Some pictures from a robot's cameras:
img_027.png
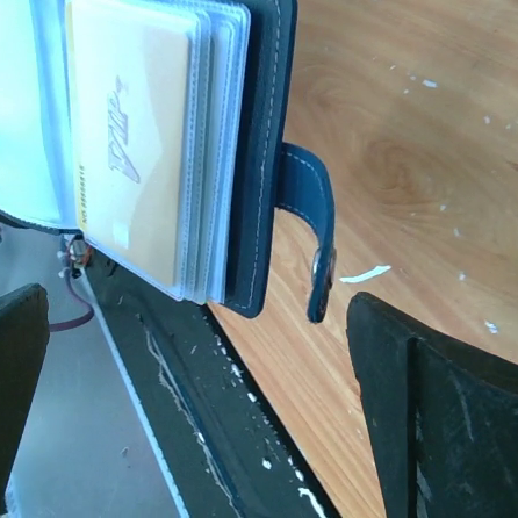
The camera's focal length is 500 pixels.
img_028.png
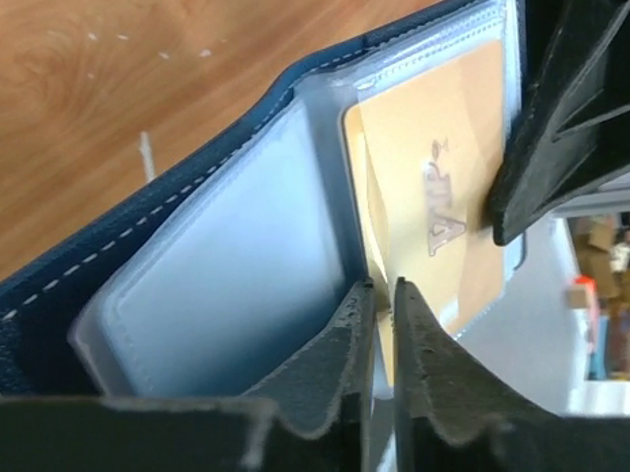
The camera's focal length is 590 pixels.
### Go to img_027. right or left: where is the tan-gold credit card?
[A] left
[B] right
A

